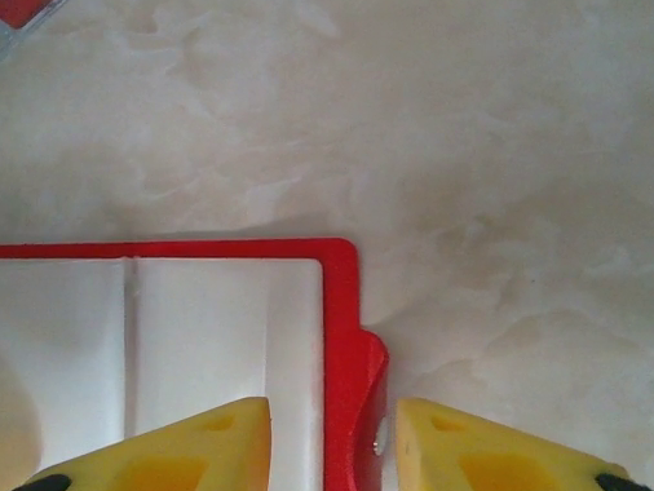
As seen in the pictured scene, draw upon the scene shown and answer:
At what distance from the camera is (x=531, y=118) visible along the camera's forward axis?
0.152 metres

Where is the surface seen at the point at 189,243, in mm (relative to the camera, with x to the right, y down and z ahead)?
(-48, -1, 179)

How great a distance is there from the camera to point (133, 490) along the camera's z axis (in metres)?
0.069

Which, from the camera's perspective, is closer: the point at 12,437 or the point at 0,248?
the point at 12,437

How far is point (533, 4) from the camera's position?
15.2 cm

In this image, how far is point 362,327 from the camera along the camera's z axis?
0.164 m

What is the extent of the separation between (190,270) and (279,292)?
3.3cm

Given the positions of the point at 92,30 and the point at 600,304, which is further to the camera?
the point at 92,30

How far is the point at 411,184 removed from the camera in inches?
6.33

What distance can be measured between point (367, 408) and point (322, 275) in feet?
0.144

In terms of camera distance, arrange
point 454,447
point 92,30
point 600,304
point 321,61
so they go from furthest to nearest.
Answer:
point 92,30 → point 321,61 → point 600,304 → point 454,447

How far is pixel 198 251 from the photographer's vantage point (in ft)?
0.583

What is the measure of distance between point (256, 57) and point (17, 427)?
148mm

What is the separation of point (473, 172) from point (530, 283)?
1.48 inches

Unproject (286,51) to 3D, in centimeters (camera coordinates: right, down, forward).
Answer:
(-1.4, -6.7, 17.3)

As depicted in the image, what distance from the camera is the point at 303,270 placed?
167mm

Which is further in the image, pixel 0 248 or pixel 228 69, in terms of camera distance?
pixel 0 248

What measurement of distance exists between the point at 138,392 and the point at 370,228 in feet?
0.318

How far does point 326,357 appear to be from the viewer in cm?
16.5

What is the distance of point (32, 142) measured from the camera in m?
0.200

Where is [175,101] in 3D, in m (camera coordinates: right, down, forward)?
(-0.055, -0.052, 0.183)

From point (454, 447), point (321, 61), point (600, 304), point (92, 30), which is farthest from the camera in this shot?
point (92, 30)

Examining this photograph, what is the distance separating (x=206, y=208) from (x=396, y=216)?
67mm
